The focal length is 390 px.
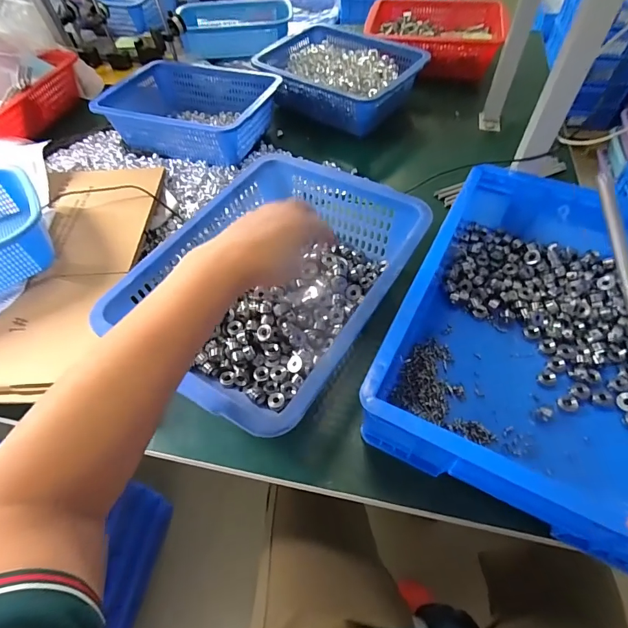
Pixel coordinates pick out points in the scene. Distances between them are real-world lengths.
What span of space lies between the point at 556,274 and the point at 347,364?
0.311 metres

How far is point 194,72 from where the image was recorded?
0.891 m

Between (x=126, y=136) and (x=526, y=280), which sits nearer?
(x=526, y=280)

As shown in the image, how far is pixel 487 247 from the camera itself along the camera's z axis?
0.564 meters

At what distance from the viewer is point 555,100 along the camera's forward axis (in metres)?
0.463

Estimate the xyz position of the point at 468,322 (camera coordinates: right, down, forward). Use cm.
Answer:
(20.4, 1.1, 51.8)

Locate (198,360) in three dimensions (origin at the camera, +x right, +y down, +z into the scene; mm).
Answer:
(-143, 57, 484)

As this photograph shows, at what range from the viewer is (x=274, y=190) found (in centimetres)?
58.7

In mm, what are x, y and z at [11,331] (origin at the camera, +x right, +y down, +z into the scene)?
(-359, 20, 466)

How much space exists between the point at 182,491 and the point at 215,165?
3.116ft

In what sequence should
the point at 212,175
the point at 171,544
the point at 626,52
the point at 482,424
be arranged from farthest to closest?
the point at 626,52 > the point at 171,544 > the point at 212,175 > the point at 482,424

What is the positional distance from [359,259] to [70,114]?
36.58 inches

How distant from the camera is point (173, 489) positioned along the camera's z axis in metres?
1.168

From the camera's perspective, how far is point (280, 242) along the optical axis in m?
0.337

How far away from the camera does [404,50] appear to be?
2.651 feet

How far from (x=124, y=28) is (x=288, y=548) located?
1307 mm

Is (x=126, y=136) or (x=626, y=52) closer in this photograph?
(x=126, y=136)

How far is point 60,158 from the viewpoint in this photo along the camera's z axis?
0.769 metres

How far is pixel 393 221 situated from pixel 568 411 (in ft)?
1.009

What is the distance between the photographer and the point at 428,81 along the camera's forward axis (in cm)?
92.2

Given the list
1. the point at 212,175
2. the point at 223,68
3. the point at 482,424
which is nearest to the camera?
the point at 482,424

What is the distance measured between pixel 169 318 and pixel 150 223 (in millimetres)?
404

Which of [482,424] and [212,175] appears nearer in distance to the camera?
[482,424]
